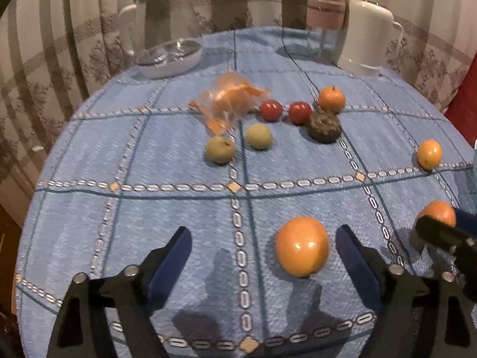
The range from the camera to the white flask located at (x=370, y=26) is 30.9 cm.
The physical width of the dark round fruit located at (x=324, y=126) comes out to 4.1 cm.
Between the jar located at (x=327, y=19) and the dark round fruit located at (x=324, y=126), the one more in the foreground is the dark round fruit.
